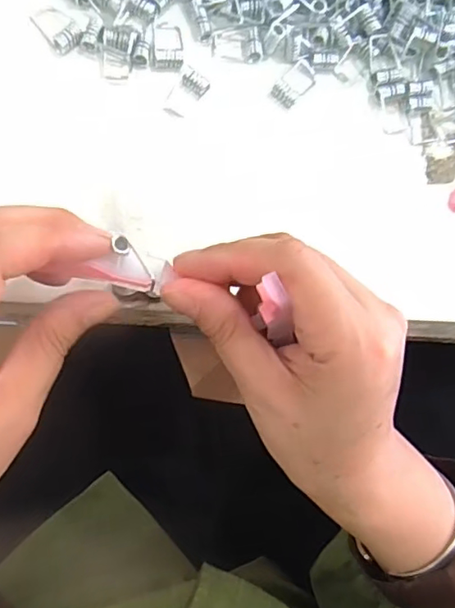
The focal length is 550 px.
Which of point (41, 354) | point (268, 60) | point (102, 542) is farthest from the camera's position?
point (102, 542)

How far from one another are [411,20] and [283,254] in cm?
16.7

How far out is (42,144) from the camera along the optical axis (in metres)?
0.26

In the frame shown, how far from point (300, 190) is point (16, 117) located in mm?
135

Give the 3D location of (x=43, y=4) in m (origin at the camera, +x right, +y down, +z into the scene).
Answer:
(-0.085, -0.137, 0.271)

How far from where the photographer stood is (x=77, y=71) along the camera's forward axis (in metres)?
0.27

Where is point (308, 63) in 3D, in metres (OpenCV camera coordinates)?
(0.039, -0.114, 0.280)

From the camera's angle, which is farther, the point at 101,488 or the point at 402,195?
the point at 101,488

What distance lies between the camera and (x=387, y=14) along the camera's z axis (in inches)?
11.34

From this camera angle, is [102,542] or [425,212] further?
[102,542]

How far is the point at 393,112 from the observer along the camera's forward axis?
287 mm

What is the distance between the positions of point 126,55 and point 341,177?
11.5cm

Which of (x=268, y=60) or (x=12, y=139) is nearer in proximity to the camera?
(x=12, y=139)

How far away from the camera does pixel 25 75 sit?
264mm

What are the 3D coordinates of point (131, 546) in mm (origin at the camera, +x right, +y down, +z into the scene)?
(-69, 175, 382)

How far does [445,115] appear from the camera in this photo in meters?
0.29

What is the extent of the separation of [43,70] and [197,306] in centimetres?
14.5

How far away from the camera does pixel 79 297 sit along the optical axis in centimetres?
20.5

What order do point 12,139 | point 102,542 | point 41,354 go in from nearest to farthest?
point 41,354 < point 12,139 < point 102,542

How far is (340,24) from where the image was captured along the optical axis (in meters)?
0.28

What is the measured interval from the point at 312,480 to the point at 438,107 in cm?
19.8

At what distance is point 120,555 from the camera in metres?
0.38
